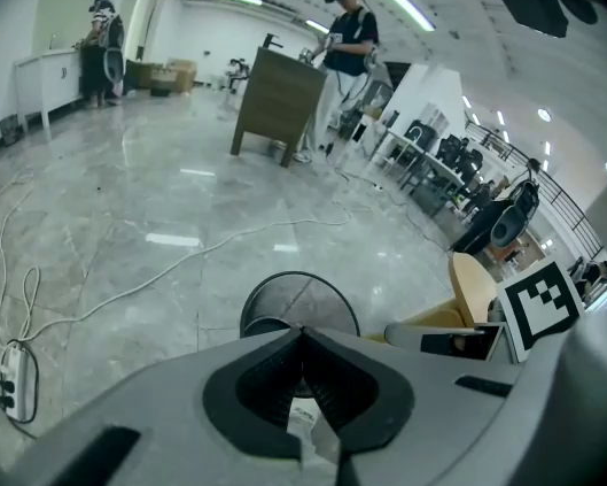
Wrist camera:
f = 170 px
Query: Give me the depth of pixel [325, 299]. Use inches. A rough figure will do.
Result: 16 inches
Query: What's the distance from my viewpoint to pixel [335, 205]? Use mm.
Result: 1232 millimetres
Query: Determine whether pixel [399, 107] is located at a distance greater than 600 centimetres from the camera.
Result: no
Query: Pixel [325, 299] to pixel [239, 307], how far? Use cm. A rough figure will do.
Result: 29 centimetres
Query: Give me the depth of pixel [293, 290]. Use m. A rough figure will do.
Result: 0.41 metres
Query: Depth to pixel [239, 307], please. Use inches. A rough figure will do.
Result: 20 inches
